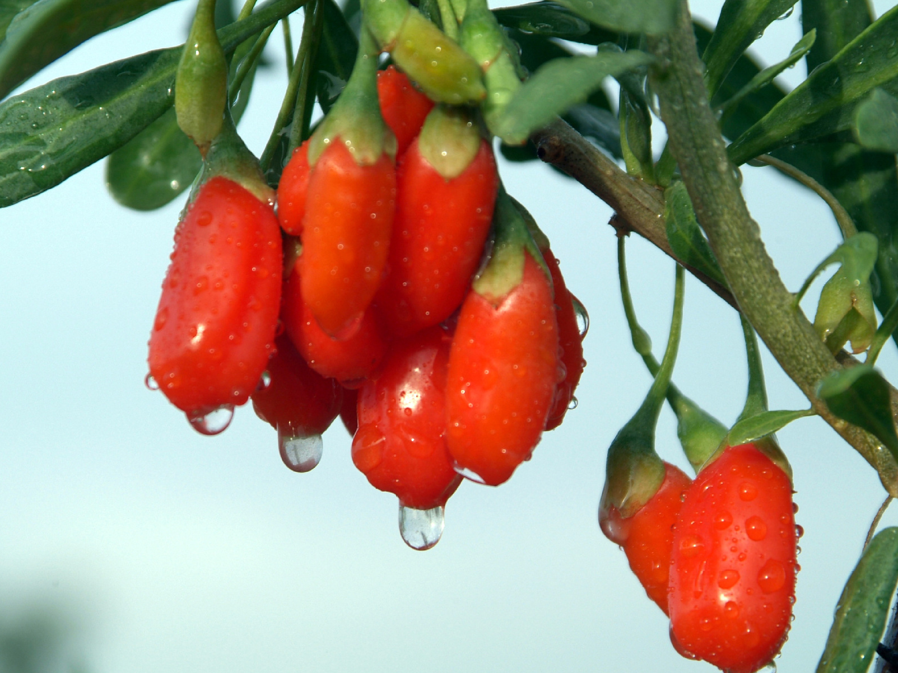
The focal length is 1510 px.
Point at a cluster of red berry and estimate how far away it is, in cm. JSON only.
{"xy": [374, 308], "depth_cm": 11.2}
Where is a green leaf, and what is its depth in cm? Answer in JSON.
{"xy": [561, 90], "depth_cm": 10.2}
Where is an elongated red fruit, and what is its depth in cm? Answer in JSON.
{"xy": [218, 301], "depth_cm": 10.8}
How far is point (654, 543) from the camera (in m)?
0.132
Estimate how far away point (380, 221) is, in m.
0.106
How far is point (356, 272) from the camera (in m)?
0.105
